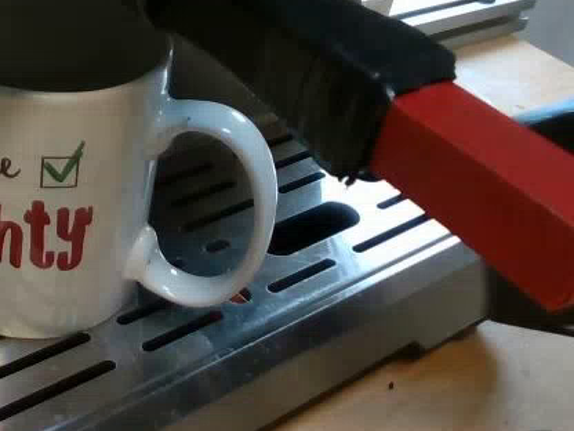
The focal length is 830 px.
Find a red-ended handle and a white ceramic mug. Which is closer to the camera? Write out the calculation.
Red-ended handle: at (516, 196), depth ≈ 13.9 cm
White ceramic mug: at (42, 112), depth ≈ 22.5 cm
Depths: 13.9 < 22.5
Closer: red-ended handle
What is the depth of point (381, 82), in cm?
15.2
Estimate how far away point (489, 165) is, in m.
0.142
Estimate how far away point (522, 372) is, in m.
0.392
